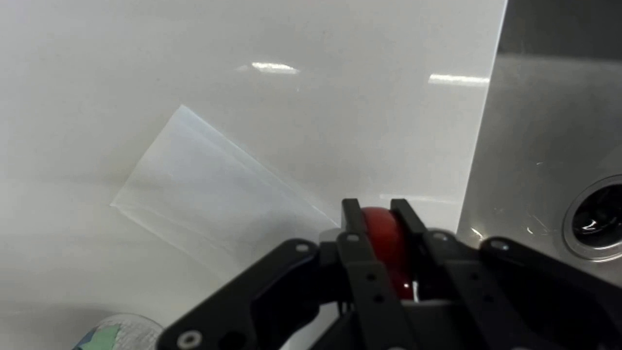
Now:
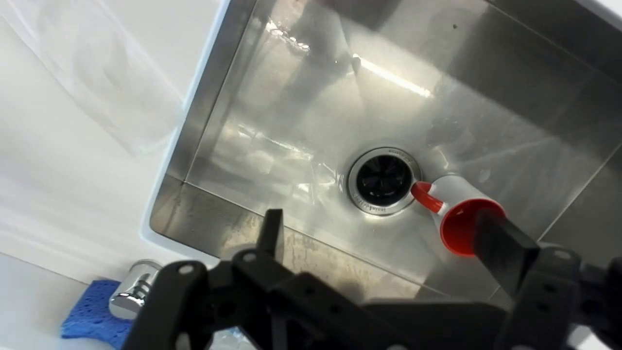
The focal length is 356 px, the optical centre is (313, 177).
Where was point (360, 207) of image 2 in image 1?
[586, 256]
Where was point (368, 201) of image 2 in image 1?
[592, 246]
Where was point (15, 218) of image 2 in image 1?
out of view
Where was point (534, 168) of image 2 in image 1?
out of view
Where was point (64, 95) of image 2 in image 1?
hidden
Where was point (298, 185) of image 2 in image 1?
hidden
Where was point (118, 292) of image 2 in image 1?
out of view
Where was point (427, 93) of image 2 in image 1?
out of view
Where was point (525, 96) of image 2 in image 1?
out of view
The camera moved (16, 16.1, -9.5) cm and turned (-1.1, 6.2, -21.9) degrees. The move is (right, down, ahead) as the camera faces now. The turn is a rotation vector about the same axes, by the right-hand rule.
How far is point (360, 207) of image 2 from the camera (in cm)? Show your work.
Same point in image 1: (586, 256)
Lens distortion: small
Corrected for the turn = (586, 256) rotated by (1.1, -6.2, 21.9) degrees = (486, 326)
Disparity in x = 486 - 360 = 126 px
Pixels from centre = 486 - 313 = 173 px
Depth = (focal length * move right - pixels from centre * move ahead) / disparity = (356 * 16 - 173 * (-9.5)) / 126 = (5696 - (-1643.5)) / 126 = 7339.5 / 126 = 58.2 cm
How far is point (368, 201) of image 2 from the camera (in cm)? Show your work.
Same point in image 1: (592, 246)
Lens distortion: small
Corrected for the turn = (592, 246) rotated by (1.1, -6.2, 21.9) degrees = (494, 319)
Disparity in x = 494 - 368 = 126 px
Pixels from centre = 494 - 313 = 181 px
Depth = (focal length * move right - pixels from centre * move ahead) / disparity = (356 * 16 - 181 * (-9.5)) / 126 = (5696 - (-1719.5)) / 126 = 7415.5 / 126 = 58.9 cm
